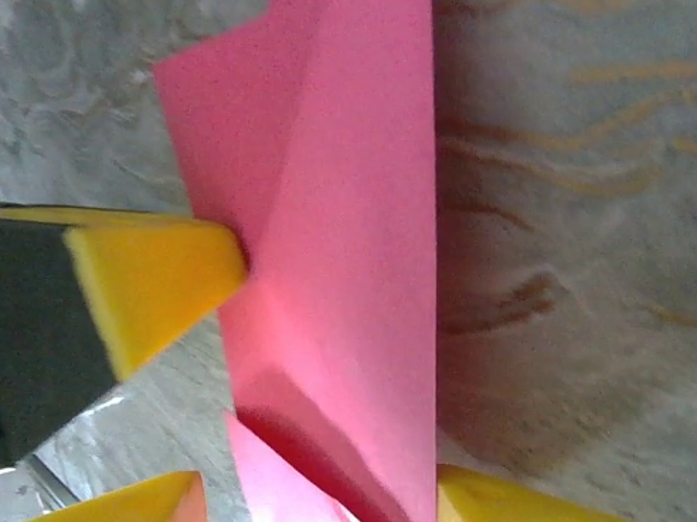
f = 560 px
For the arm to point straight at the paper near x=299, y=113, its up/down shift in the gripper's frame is 0.056 m up.
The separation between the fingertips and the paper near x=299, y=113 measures 0.070 m.
